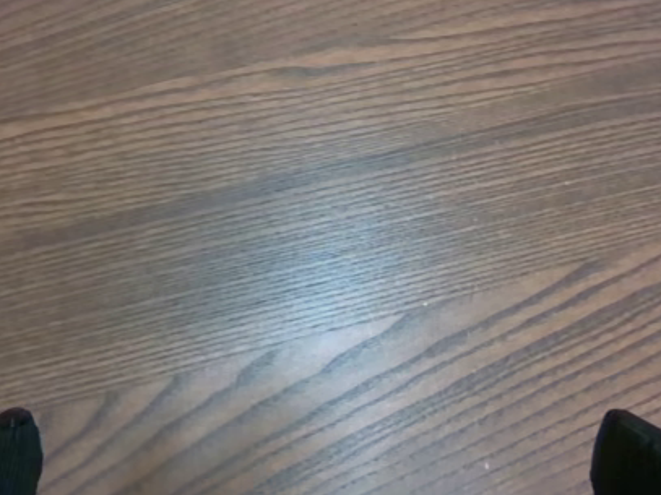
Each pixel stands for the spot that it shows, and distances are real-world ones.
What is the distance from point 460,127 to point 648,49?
0.138 metres

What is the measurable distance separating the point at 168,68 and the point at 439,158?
165 millimetres

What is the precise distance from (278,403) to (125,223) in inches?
4.85

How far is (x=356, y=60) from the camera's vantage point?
1.037 feet

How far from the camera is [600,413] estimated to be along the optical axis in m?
0.269

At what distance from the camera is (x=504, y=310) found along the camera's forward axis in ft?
0.919

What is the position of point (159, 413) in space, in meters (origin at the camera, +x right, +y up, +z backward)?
(-0.083, -0.080, -0.250)

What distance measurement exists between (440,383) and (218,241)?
0.135 meters

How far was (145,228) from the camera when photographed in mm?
275

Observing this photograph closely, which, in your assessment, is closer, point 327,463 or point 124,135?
point 327,463

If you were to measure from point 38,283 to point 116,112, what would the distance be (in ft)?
0.339

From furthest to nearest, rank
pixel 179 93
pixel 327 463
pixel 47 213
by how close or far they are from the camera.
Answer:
pixel 179 93
pixel 47 213
pixel 327 463

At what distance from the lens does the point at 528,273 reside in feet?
0.942

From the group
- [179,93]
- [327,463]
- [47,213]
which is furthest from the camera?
[179,93]

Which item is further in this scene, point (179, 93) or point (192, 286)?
point (179, 93)

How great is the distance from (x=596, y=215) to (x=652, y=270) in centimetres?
4.1

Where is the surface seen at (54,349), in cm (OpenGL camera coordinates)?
(-13.7, -5.1, -25.4)

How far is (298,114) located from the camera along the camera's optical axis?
30.2 cm

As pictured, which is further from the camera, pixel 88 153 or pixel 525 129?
pixel 525 129

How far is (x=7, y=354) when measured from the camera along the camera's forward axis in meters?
0.251

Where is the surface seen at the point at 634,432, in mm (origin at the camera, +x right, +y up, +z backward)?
(46, -28, -80)

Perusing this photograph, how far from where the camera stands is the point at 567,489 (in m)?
0.258

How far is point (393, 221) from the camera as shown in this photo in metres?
0.289
